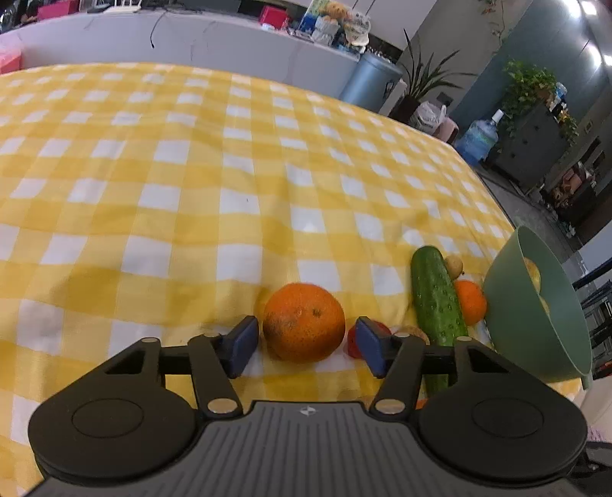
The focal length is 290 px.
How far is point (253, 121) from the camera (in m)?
0.302
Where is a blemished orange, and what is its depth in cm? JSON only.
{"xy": [304, 322], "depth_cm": 14.4}
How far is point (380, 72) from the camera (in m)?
1.243
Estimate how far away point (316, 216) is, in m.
0.246
